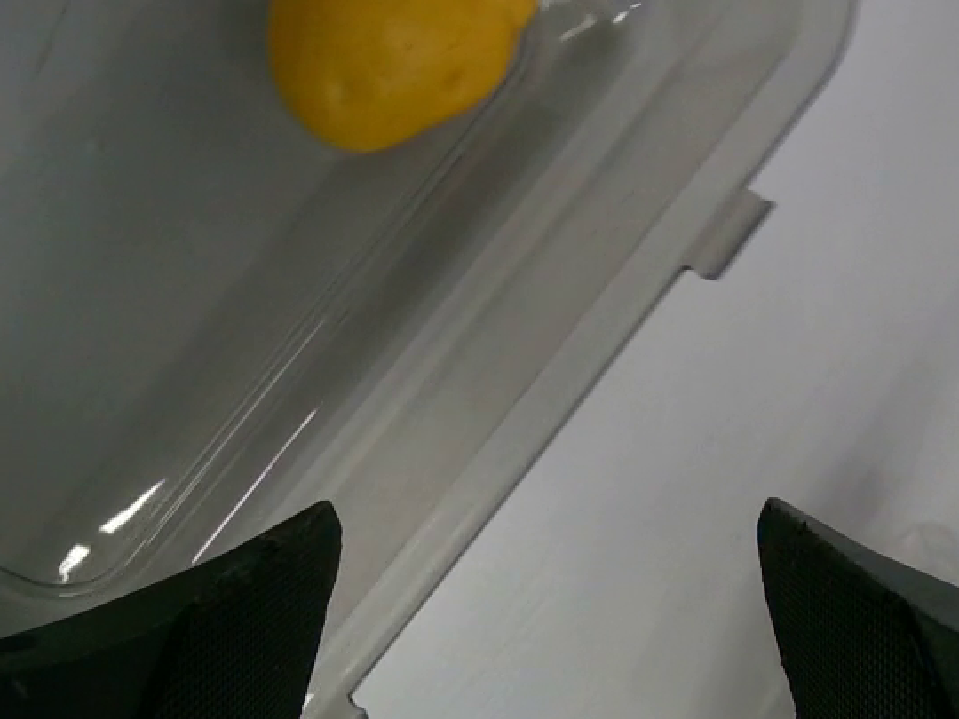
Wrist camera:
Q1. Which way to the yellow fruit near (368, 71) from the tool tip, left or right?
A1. Going by the photo, left.

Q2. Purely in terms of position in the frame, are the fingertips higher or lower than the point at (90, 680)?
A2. The fingertips are higher in the frame.

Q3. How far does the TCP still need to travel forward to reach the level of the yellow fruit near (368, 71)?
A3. About 13 cm.

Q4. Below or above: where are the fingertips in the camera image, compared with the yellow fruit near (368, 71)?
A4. In the camera image, the fingertips are below the yellow fruit near (368, 71).

